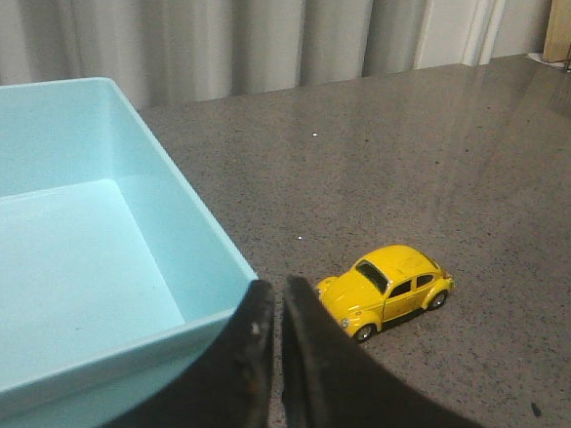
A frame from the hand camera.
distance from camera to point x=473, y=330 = 0.347 meters
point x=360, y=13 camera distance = 0.754 meters
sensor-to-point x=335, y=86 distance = 0.759 meters
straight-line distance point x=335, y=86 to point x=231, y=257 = 0.589 meters
